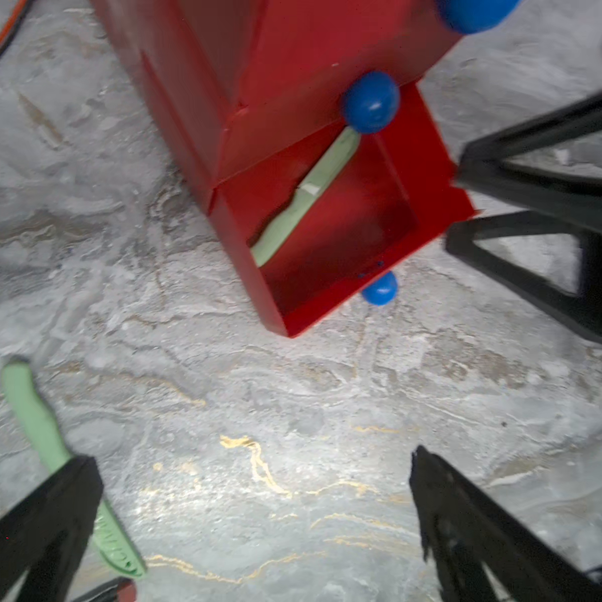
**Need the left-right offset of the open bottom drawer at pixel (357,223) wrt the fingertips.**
9.1 centimetres to the right

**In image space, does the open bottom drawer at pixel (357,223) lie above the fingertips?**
yes

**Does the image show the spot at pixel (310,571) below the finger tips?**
yes

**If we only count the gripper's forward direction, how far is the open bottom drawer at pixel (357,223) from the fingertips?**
23.6 centimetres

